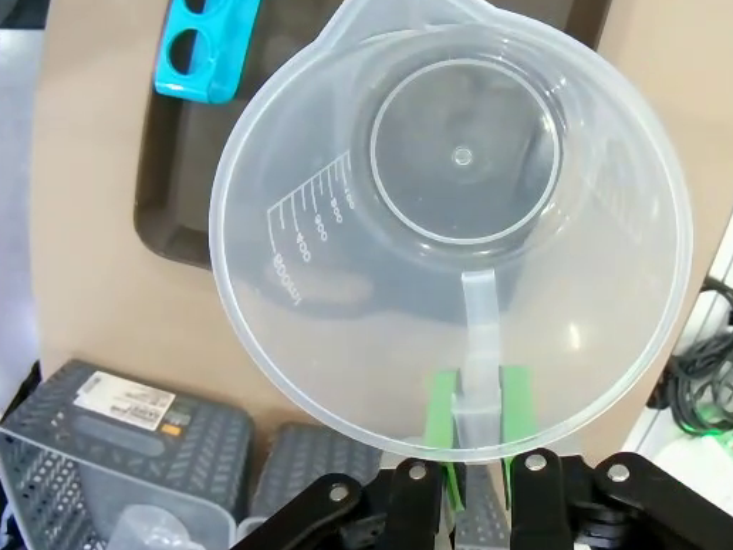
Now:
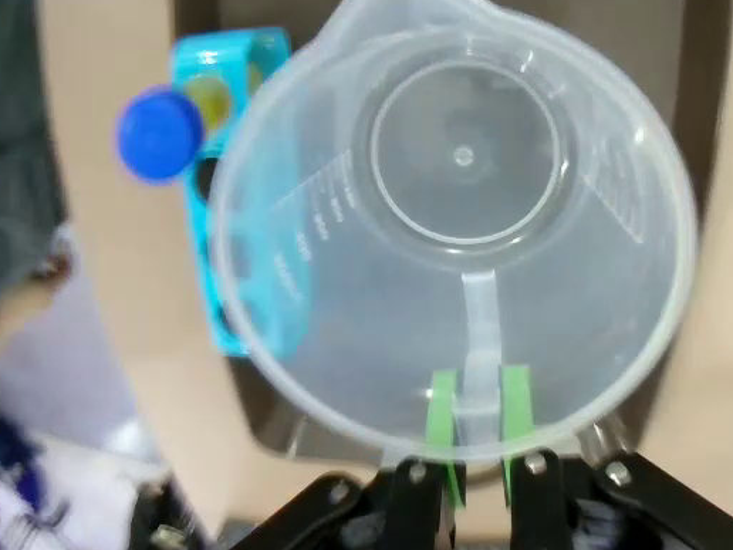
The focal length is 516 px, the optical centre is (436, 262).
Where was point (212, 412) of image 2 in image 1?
[101, 214]
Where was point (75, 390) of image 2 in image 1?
out of view
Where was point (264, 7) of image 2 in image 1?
out of view
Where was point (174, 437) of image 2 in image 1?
[51, 245]
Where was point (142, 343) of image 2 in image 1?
[64, 124]
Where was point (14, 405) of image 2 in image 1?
out of view
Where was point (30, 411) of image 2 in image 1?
out of view
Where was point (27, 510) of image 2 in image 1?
out of view
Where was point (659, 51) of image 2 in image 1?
out of view
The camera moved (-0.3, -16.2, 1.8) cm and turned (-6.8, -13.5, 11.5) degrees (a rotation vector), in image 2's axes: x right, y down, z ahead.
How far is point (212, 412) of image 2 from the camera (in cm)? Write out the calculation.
In image 1: (101, 214)
Lens distortion: too large to triangulate
Depth ≈ 38.9 cm
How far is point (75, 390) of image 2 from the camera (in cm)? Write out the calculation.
In image 1: out of view, so can't triangulate
Depth ≈ 169.3 cm
